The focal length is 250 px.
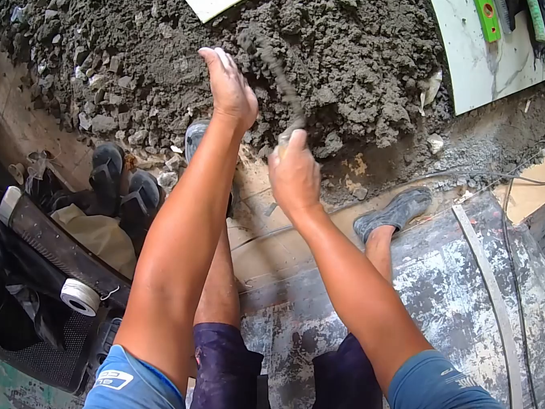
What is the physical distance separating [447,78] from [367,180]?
0.355 metres

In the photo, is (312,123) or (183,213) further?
(312,123)

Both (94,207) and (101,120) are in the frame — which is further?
(94,207)

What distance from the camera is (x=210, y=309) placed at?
1.560 ft

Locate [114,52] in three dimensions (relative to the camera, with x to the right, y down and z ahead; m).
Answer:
(-0.344, -0.326, 0.378)

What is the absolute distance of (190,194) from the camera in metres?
0.274

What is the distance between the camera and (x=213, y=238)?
0.950 feet

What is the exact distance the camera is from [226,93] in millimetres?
293

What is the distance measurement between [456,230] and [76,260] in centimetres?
103.8

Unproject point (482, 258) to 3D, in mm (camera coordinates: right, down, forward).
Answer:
(661, 176, 560)

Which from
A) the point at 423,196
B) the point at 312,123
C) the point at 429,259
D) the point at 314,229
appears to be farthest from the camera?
the point at 429,259

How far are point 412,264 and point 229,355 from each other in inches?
25.53

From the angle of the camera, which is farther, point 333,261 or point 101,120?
point 101,120

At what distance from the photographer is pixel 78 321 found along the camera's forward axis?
51.2 cm

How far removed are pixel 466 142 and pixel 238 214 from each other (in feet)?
2.382

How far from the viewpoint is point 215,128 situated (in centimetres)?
30.2

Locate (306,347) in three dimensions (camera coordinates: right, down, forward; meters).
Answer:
(0.118, 0.512, 0.774)

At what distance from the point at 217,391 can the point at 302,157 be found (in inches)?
17.89

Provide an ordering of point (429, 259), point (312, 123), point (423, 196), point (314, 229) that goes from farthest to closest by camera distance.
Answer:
point (429, 259), point (423, 196), point (312, 123), point (314, 229)

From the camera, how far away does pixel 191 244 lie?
0.257m

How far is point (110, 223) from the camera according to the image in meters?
0.678

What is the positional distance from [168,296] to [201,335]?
0.279 m

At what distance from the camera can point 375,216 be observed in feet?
2.301
